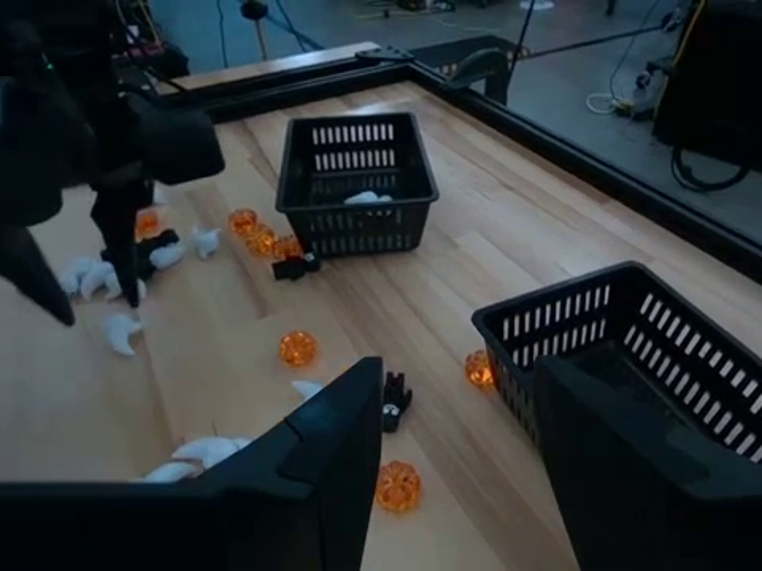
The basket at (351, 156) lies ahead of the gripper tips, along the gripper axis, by 37 centimeters.
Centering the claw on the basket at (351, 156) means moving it 7 centimeters left and 0 centimeters up.
